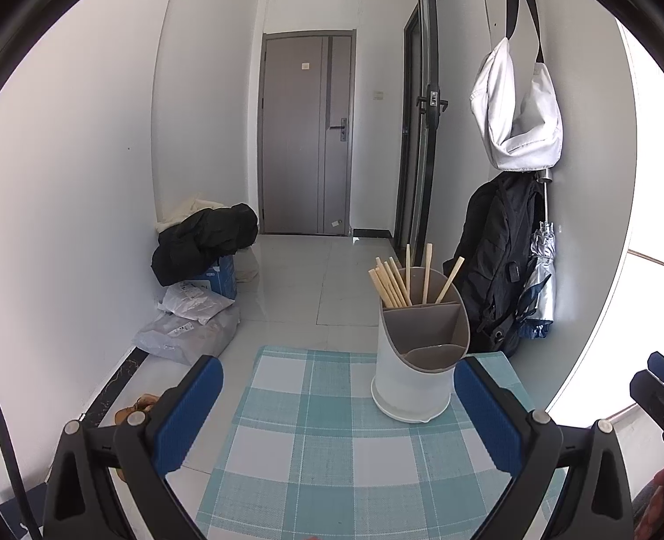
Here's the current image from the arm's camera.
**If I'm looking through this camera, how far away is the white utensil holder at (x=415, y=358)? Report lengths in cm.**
28.2

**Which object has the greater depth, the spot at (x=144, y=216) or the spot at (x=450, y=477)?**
spot at (x=144, y=216)

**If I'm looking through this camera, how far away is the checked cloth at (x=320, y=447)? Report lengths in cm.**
27.6

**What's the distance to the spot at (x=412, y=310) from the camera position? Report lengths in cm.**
31.0

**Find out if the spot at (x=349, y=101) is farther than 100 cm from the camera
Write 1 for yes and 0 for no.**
1

